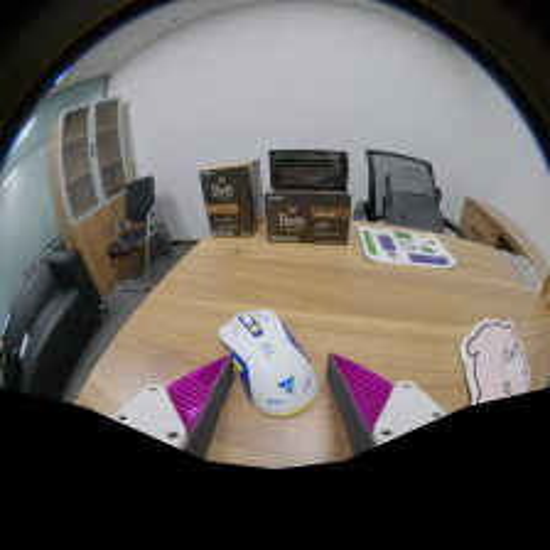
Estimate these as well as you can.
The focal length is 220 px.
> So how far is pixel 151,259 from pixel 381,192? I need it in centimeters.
239.3 cm
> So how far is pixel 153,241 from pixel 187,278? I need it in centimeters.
233.4 cm
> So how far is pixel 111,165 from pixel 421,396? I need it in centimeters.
277.0 cm
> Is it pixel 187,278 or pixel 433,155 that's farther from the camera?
Pixel 433,155
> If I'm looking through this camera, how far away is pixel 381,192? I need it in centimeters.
98.1 cm
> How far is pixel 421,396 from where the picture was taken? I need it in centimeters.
7.4 cm
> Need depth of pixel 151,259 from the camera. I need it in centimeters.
222.6 cm
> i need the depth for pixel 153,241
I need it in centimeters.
225.2 cm
